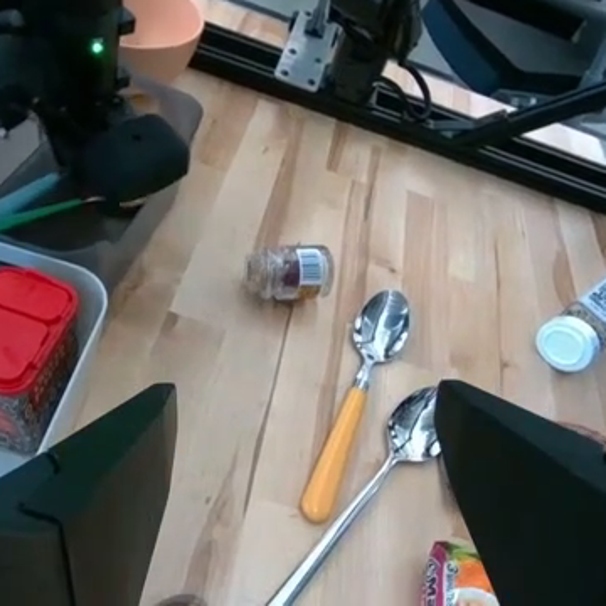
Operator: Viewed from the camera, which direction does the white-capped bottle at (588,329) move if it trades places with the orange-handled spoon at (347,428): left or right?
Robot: Left
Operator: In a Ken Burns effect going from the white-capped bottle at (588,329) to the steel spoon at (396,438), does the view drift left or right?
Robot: Left
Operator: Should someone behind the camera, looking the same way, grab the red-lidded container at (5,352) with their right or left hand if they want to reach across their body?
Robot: Right
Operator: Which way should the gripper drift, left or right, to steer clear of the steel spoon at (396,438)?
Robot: Left
